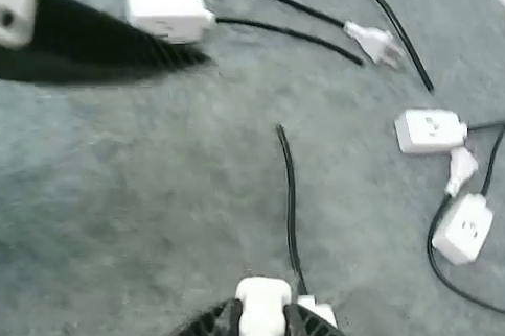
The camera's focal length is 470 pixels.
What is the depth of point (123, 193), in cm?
30.1
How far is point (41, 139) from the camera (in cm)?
29.5
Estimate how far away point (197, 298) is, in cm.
29.7
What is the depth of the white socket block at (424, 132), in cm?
38.9
